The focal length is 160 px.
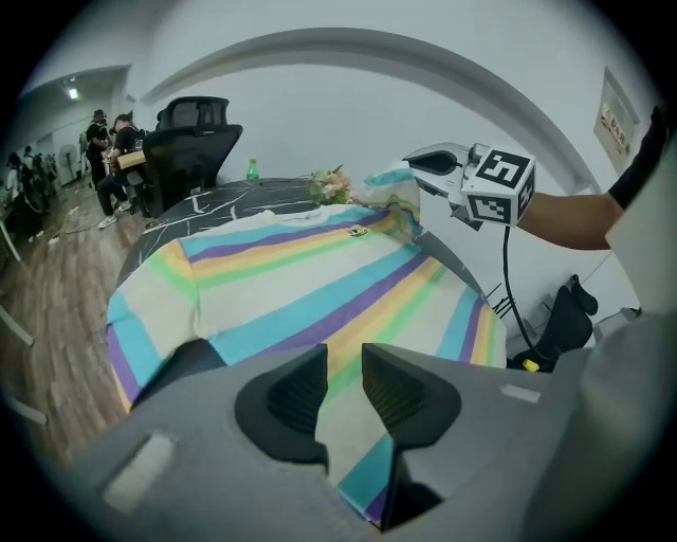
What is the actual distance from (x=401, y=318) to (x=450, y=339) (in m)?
0.092

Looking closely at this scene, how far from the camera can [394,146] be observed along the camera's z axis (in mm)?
683

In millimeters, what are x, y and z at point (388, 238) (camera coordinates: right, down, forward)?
(113, -67, 371)

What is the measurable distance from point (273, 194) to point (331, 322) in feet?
1.288

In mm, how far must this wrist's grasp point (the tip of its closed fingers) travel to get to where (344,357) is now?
61

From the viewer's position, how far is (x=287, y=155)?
875 millimetres

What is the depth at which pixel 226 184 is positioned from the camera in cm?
38.6

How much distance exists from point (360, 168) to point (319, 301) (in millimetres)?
852

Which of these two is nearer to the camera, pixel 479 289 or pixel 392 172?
pixel 392 172

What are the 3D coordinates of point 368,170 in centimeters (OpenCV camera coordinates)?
(14.9, -52.5, 79.7)

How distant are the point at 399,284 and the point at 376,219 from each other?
0.211 m

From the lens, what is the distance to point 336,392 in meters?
0.127

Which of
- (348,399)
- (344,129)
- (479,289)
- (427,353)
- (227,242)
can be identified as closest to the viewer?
(348,399)

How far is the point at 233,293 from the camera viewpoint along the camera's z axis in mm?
161

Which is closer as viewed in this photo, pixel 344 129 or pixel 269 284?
pixel 269 284

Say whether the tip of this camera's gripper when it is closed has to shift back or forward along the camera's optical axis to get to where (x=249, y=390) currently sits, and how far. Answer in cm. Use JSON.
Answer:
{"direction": "back", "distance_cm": 6.0}

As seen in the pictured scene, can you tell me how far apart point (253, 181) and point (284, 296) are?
1.508 feet

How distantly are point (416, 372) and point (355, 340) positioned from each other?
0.114 meters

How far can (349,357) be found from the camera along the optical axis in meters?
0.155

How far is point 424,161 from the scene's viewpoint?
219mm

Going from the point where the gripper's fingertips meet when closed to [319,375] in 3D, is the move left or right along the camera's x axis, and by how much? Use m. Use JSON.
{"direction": "left", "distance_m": 0.023}

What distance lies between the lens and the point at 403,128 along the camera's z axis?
0.617 metres

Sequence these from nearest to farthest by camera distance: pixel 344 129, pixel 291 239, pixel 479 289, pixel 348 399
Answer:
1. pixel 348 399
2. pixel 291 239
3. pixel 479 289
4. pixel 344 129

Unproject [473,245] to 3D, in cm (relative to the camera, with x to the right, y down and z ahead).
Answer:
(78.2, -12.8, 78.9)

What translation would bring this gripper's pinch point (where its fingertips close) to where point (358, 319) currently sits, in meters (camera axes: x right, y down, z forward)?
(0.013, 0.012, 0.084)

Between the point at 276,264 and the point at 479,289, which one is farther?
the point at 479,289

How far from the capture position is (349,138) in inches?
28.46
